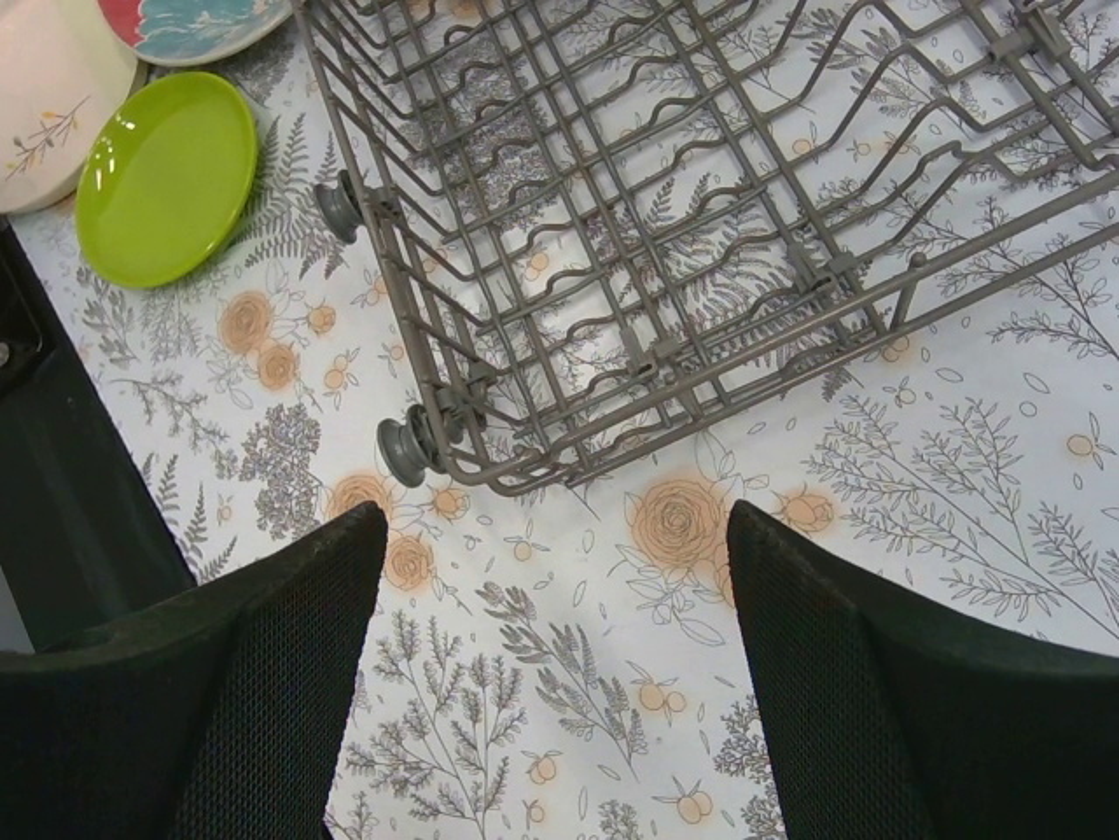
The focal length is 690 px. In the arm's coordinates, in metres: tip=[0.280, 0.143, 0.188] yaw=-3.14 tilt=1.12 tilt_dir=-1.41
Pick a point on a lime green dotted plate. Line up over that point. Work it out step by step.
Lime green dotted plate: at (165, 184)
Going straight down, the gripper lands at: (679, 552)
Error right in the image ≈ -0.333 m
Error up in the image ≈ 0.247 m
Image right, in the arm's axes = (cos(yaw), sin(yaw)) = (cos(-3.14), sin(-3.14)) = (-1.000, -0.002)
Image up, in the arm's axes = (-sin(yaw), cos(yaw)) = (0.002, -1.000)
Move = error right × image right + error up × image up = -0.333 × (-1.000, -0.002) + 0.247 × (0.002, -1.000) = (0.333, -0.246) m
New position = tip + move = (0.280, 0.143) + (0.333, -0.246) = (0.613, -0.103) m
Distance to move = √(0.333² + (-0.246)²) = 0.414 m
Lined up before the move (within 0.02 m)? 0.414 ≥ 0.02, so no
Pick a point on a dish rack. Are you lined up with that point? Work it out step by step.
Dish rack: at (647, 217)
Going straight down, the gripper lands at: (679, 552)
Error right in the image ≈ -0.009 m
Error up in the image ≈ 0.165 m
Image right, in the arm's axes = (cos(yaw), sin(yaw)) = (cos(-3.14), sin(-3.14)) = (-1.000, -0.002)
Image up, in the arm's axes = (-sin(yaw), cos(yaw)) = (0.002, -1.000)
Move = error right × image right + error up × image up = -0.009 × (-1.000, -0.002) + 0.165 × (0.002, -1.000) = (0.009, -0.165) m
New position = tip + move = (0.280, 0.143) + (0.009, -0.165) = (0.289, -0.022) m
Distance to move = √(0.009² + (-0.165)²) = 0.165 m
Lined up (within 0.02 m)? 0.165 ≥ 0.02, so no
